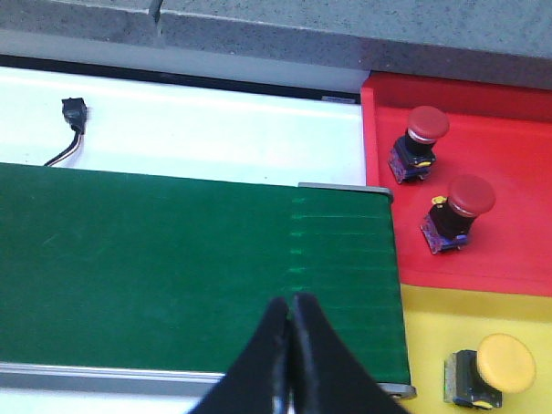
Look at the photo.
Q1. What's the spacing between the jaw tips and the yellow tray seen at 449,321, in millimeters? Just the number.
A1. 305

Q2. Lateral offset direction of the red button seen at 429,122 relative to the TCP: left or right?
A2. right

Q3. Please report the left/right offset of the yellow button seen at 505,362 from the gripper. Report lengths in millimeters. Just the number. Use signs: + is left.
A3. -136

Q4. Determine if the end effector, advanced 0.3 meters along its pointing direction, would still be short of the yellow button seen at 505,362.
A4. No.

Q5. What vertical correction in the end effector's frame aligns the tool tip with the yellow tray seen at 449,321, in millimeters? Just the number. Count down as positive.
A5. 153

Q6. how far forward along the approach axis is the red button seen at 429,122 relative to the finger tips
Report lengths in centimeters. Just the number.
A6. 31.0

